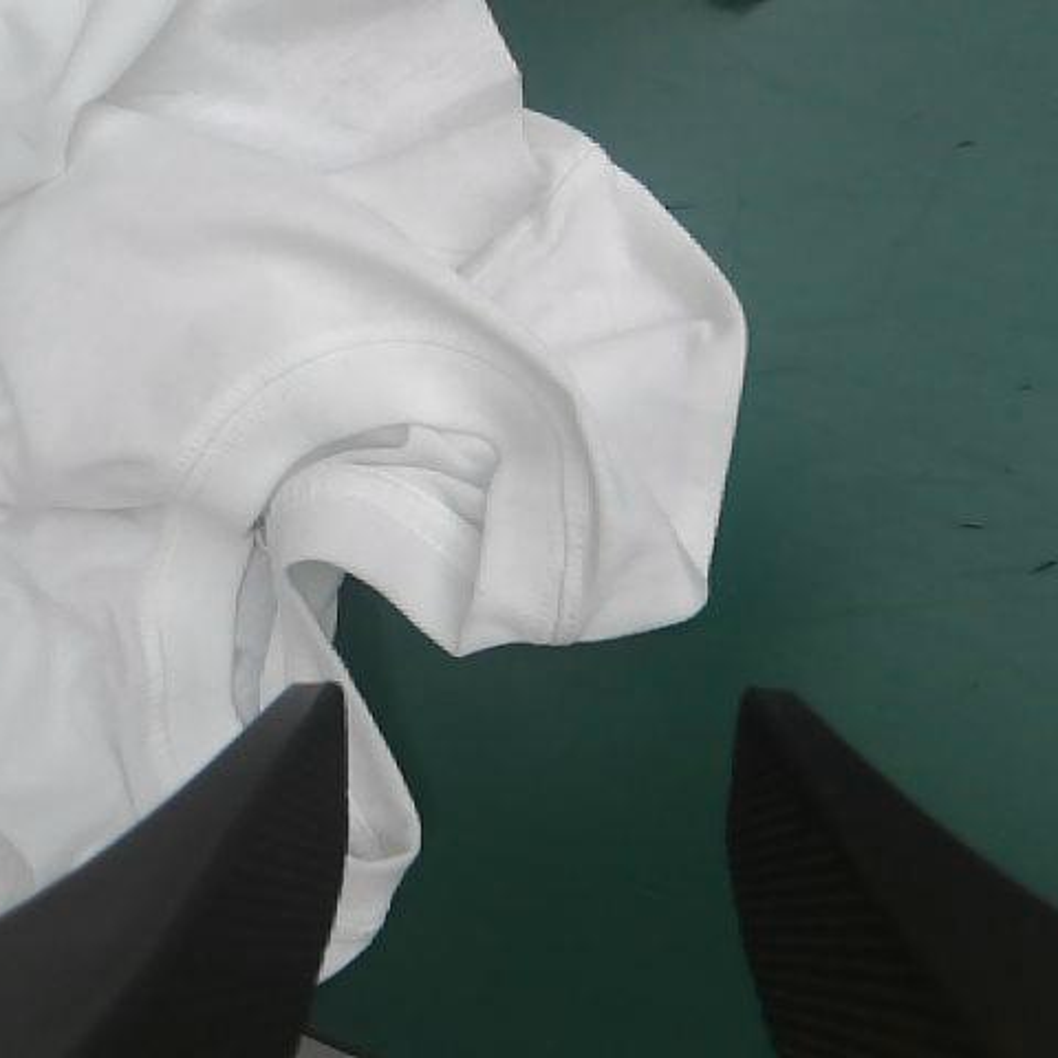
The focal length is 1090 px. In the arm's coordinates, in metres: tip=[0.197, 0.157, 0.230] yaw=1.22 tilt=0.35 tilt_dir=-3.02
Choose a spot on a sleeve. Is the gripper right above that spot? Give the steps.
Sleeve: pixel (585, 422)
Going straight down, the gripper lands at: (621, 596)
Gap right in the image ≈ -0.009 m
Gap up in the image ≈ 0.039 m
Image right, in the arm's axes = (cos(yaw), sin(yaw)) = (cos(1.22), sin(1.22)) = (0.344, 0.939)
Image up, in the arm's axes = (-sin(yaw), cos(yaw)) = (-0.939, 0.344)
Move = gap right × image right + gap up × image up = -0.009 × (0.344, 0.939) + 0.039 × (-0.939, 0.344) = (-0.040, 0.005) m
Target = tip + move = (0.197, 0.157) + (-0.040, 0.005) = (0.157, 0.162) m
Distance to move = √((-0.040)² + 0.005²) = 0.040 m
Lined up (within 0.02 m)? 0.040 ≥ 0.02, so no
